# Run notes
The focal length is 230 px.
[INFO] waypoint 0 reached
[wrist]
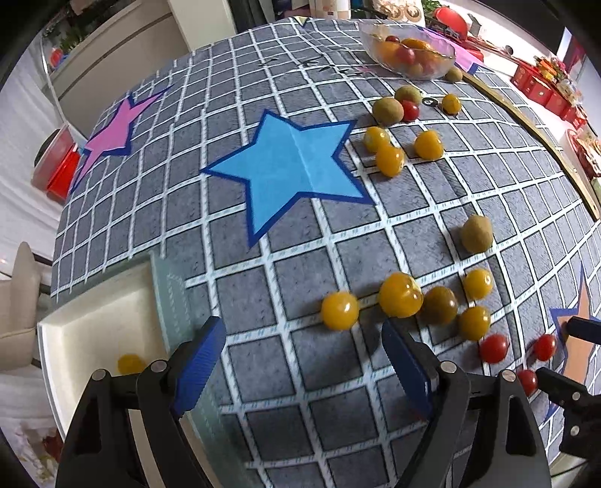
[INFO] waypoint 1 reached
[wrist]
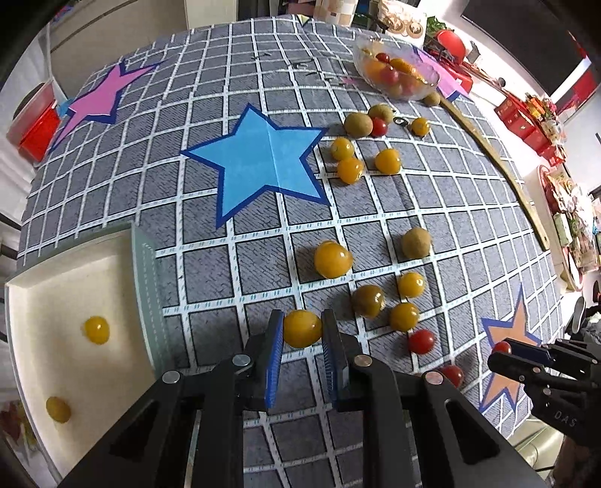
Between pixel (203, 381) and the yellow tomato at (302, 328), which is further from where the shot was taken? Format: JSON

{"estimate": "yellow tomato at (302, 328)"}

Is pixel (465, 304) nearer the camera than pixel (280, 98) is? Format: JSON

{"estimate": true}

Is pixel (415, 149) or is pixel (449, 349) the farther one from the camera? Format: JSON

{"estimate": "pixel (415, 149)"}

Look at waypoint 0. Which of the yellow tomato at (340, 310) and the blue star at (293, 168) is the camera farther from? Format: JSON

{"estimate": "blue star"}

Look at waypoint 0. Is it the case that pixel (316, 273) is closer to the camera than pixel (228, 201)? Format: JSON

{"estimate": true}

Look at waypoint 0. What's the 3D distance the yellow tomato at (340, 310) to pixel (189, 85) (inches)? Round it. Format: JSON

{"estimate_in": 14}

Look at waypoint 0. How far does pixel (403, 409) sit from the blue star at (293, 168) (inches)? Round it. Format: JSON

{"estimate_in": 7}

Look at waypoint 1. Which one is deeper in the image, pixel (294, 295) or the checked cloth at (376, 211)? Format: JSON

{"estimate": "checked cloth at (376, 211)"}

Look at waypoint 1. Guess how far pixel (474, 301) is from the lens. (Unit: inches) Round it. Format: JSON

{"estimate_in": 7}

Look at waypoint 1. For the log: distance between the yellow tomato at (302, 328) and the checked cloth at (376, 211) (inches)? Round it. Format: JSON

{"estimate_in": 5}

